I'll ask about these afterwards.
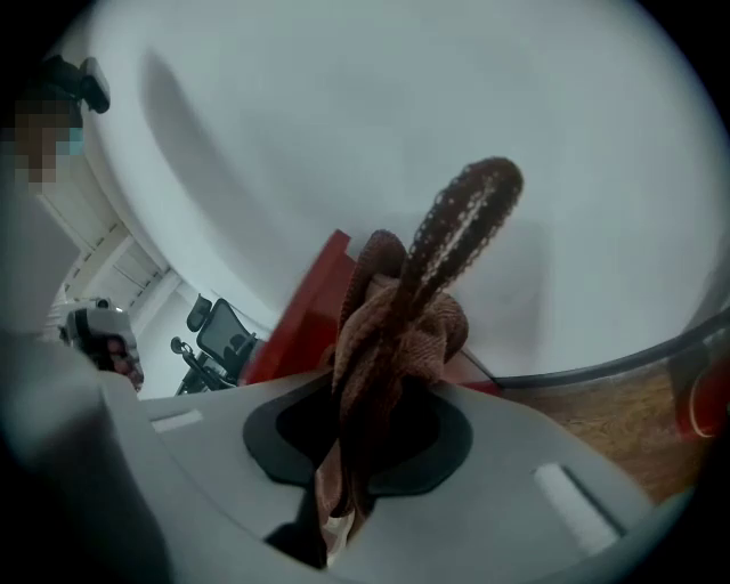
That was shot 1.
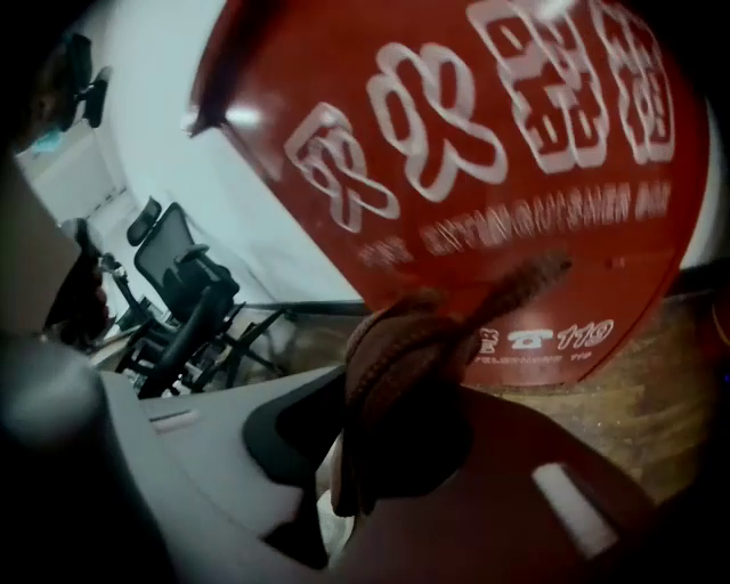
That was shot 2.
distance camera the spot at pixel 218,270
638 mm from the camera.
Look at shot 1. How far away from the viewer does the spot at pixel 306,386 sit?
71 mm or so.
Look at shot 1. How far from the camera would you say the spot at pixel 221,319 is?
Somewhere near 1003 mm.
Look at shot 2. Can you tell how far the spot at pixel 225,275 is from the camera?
Close to 643 mm.
